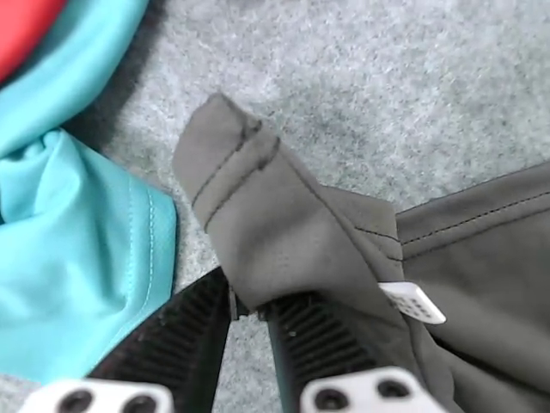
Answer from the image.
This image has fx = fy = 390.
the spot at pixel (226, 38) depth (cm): 13.7
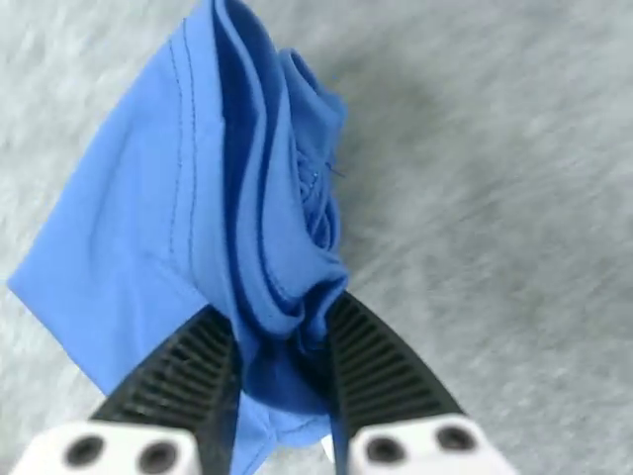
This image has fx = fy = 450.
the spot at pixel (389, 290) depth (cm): 19.4
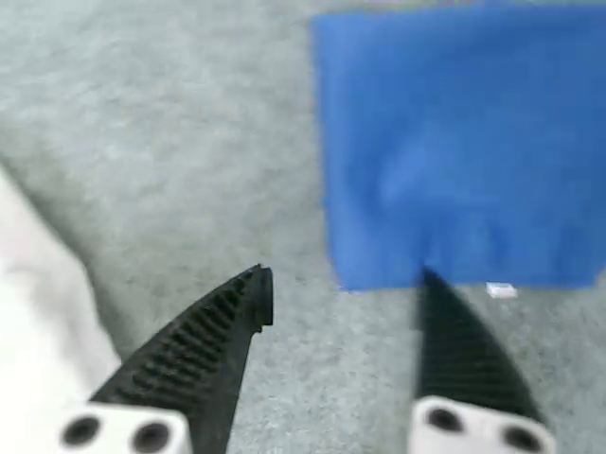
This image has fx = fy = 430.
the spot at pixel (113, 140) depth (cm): 24.2
